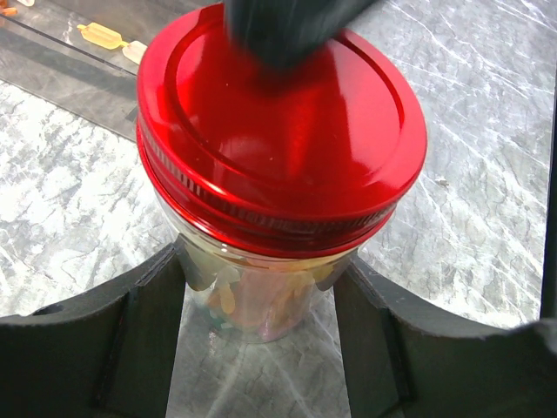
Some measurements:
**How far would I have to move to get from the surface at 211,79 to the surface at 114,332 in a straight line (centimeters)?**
5.9cm

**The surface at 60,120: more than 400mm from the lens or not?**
nope

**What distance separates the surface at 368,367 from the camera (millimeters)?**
94mm

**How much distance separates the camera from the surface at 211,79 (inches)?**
2.6in

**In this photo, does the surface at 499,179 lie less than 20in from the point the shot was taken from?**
yep

